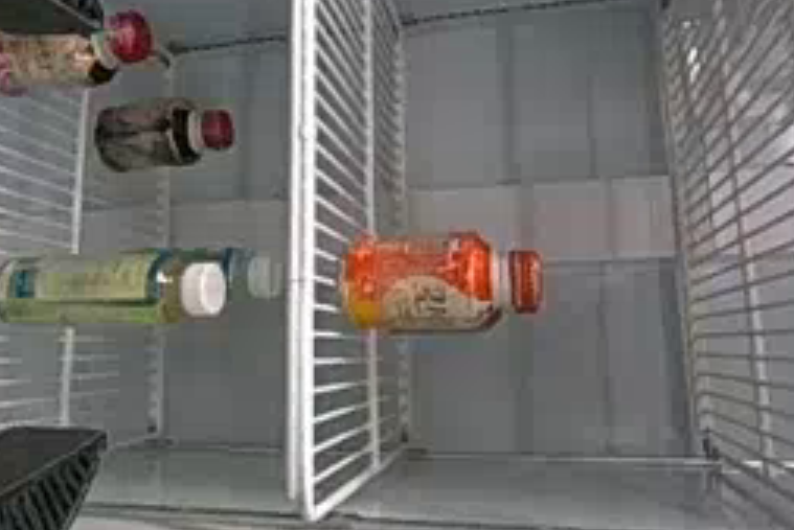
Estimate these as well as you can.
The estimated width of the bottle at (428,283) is 6 cm.
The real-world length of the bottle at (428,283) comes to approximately 13 cm.
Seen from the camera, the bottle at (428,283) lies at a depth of 44 cm.
